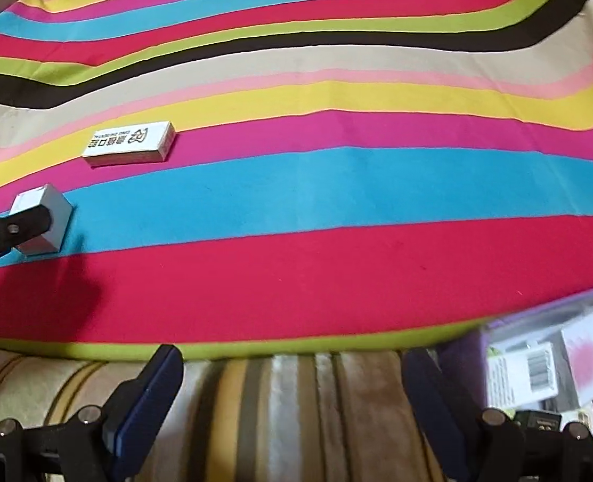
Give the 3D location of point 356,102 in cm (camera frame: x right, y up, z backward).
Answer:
(4.9, 11.4, -25.0)

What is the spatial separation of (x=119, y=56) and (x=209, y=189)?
1.093 ft

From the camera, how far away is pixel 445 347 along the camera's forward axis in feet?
0.54

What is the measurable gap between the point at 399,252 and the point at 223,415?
0.412 feet

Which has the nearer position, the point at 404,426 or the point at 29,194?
the point at 404,426

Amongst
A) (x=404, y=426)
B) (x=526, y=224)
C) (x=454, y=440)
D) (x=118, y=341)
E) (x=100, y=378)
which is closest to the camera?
(x=454, y=440)

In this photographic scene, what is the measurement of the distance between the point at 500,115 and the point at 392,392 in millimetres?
255

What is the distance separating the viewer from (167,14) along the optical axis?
395 millimetres

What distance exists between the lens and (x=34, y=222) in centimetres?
15.6

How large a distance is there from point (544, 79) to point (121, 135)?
0.44m

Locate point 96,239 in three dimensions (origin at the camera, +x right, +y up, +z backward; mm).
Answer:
(-140, 3, -201)

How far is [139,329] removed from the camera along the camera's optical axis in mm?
166

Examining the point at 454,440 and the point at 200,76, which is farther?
the point at 200,76

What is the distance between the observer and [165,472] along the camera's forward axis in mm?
95

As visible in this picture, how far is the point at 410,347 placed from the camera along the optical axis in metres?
0.16

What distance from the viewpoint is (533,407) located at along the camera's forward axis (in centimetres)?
16.2

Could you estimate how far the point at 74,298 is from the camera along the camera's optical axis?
17.8cm

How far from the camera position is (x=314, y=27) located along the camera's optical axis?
33.9 cm

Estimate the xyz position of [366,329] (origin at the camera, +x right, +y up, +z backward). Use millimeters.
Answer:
(35, -44, -159)

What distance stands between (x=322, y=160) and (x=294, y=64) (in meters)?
0.14

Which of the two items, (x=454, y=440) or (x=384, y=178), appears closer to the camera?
(x=454, y=440)

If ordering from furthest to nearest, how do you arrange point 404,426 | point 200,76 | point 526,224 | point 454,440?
point 200,76, point 526,224, point 404,426, point 454,440

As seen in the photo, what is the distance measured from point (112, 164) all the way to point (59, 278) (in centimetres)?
10.2
